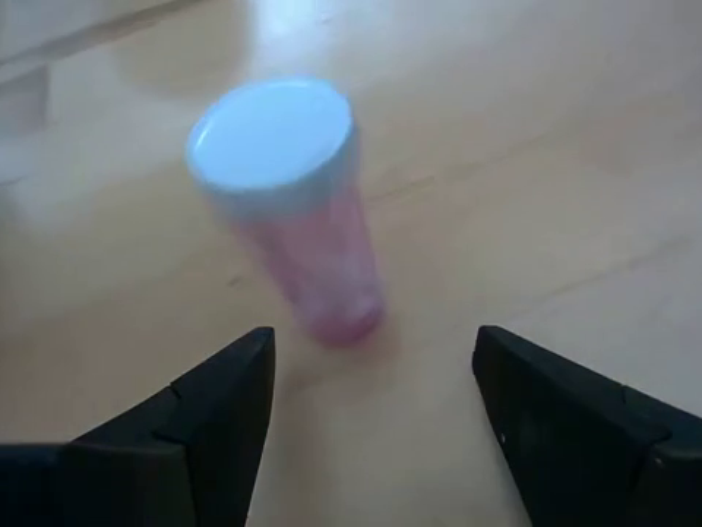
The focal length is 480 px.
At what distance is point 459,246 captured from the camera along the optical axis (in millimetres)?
129

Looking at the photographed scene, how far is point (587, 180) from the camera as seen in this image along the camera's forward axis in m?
0.133

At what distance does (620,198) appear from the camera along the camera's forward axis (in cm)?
12.9

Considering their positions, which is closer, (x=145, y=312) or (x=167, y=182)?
(x=145, y=312)

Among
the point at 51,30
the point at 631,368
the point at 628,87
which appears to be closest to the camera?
the point at 631,368

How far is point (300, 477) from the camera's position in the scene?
10.5cm

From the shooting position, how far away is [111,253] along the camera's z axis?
14.7 centimetres

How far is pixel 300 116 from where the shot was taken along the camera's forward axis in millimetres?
72

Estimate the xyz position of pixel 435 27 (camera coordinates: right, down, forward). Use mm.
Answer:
(31, -88, 178)

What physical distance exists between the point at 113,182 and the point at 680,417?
0.169 meters

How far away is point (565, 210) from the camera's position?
13.0cm

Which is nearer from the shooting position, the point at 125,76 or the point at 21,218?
the point at 21,218

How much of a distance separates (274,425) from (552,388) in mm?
65

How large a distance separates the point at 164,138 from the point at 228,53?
48 millimetres

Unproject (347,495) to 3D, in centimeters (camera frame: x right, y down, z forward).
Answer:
(-0.1, 5.0, 10.2)

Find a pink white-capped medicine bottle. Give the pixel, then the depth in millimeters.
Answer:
(291, 198), 68 millimeters

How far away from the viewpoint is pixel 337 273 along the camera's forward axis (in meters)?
0.092

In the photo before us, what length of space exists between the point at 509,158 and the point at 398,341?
6.5 centimetres
